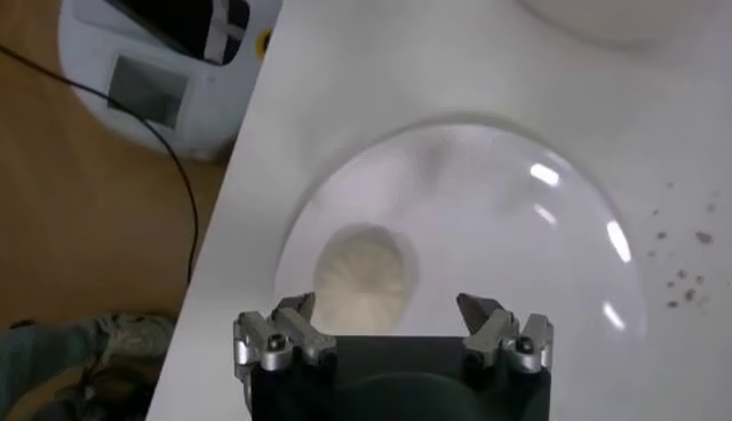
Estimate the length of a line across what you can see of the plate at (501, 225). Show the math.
True size: about 30.6 cm
Opposite edges: (325, 181), (646, 324)
Apparent size = sqrt((646 - 325)^2 + (324 - 181)^2) = 351 px
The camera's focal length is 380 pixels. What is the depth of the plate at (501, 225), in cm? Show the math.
Depth = focal length * true size / apparent size = 380 * 30.6 / 351 = 33.1 cm
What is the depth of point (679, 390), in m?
0.34
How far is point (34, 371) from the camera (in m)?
0.74
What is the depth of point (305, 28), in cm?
35.2
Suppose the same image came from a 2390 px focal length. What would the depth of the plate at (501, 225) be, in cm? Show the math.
Depth = focal length * true size / apparent size = 2390 * 30.6 / 351 = 208.4 cm
